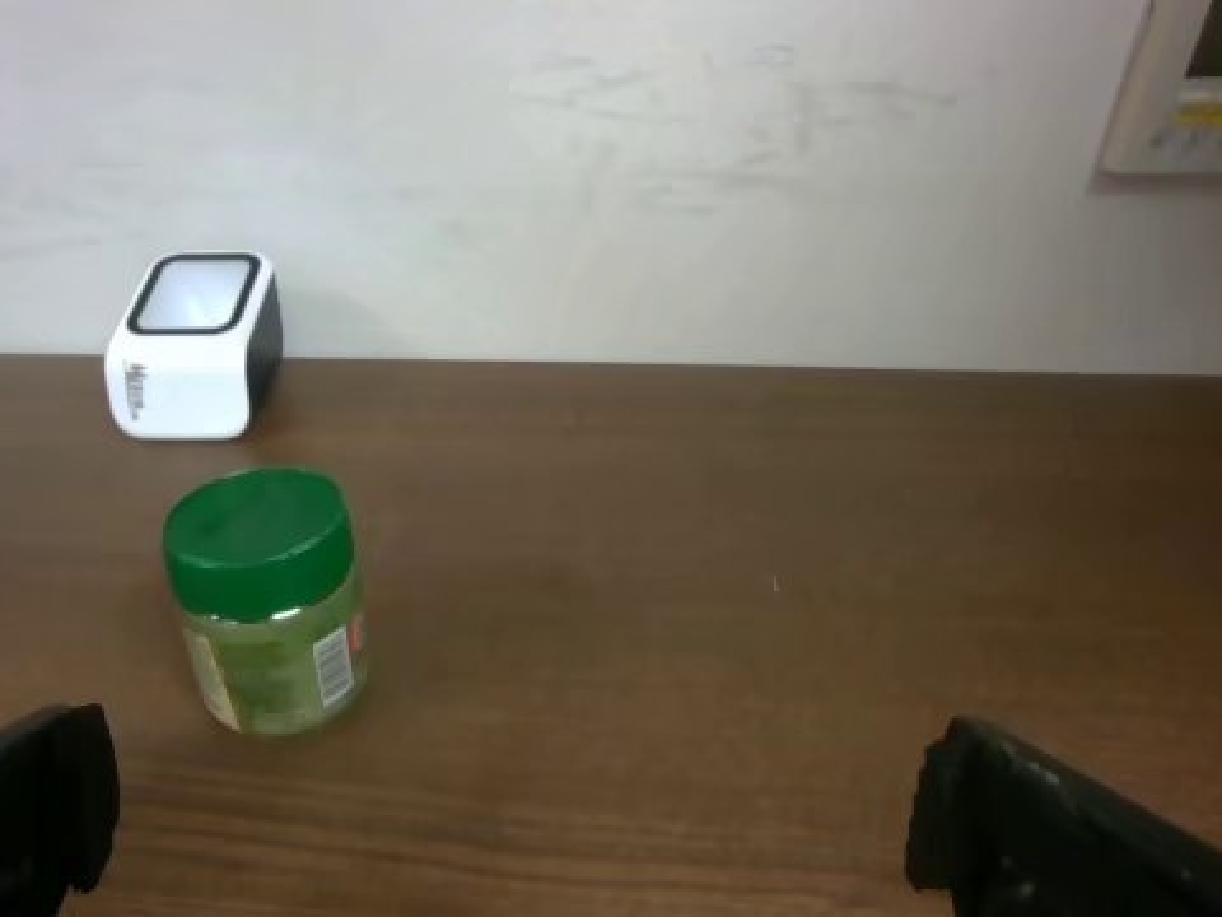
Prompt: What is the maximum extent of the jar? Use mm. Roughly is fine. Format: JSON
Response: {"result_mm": 100}

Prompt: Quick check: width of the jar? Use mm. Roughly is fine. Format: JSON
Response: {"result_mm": 62}

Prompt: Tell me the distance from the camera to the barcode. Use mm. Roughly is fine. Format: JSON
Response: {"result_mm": 303}

